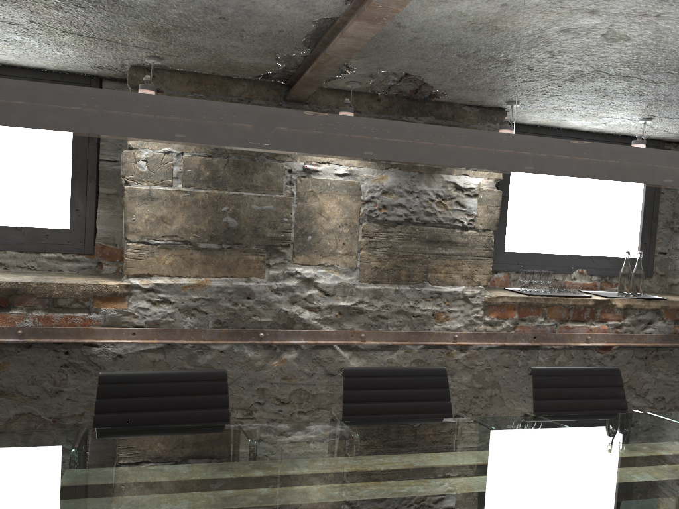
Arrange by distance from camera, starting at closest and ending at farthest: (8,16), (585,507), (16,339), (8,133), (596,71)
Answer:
(585,507), (8,16), (596,71), (16,339), (8,133)

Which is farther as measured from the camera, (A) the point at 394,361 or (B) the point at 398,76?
(A) the point at 394,361

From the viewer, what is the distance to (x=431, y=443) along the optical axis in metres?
2.02

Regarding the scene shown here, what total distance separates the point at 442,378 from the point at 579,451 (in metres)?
0.67

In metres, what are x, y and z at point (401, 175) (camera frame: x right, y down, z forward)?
(0.34, -0.44, 3.27)

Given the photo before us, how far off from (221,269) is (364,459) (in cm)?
151

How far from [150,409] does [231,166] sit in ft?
4.42

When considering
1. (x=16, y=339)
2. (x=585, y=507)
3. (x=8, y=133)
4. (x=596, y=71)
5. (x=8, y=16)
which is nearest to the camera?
(x=585, y=507)

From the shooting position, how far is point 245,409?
10.3ft

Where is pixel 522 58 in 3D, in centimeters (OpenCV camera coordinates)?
(74, -79, 238)

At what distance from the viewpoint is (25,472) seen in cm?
161

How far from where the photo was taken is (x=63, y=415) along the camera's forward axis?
115 inches

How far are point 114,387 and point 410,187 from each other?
1864 millimetres

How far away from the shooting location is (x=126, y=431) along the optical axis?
1.96 metres

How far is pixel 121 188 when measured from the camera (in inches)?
128

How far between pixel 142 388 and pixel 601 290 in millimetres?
3201

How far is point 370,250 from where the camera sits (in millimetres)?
3255

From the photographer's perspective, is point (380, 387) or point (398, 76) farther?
point (398, 76)

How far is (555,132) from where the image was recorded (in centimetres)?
390

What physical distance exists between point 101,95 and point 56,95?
101 mm

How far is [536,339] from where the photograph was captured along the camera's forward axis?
353 cm

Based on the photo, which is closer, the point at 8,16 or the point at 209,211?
the point at 8,16

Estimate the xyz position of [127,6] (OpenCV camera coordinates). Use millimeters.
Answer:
(-740, -868, 2055)
